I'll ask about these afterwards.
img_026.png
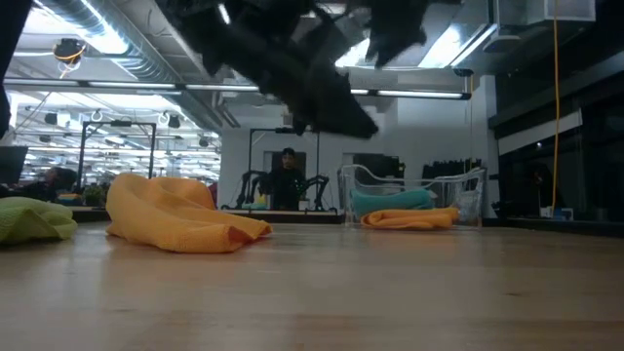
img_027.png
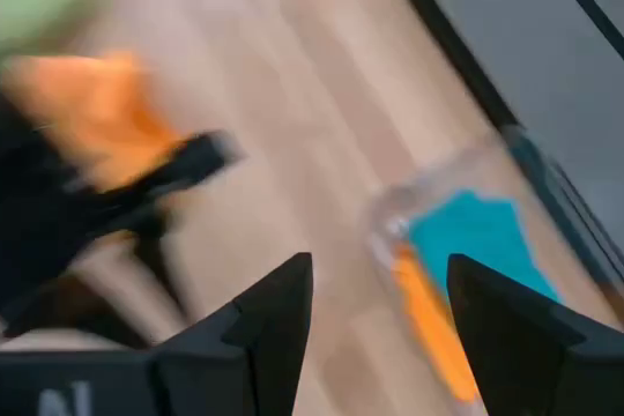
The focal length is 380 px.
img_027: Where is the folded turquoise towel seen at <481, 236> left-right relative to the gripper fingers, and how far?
3.8 in to the right
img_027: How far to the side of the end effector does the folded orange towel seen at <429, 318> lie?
2.1 in to the right
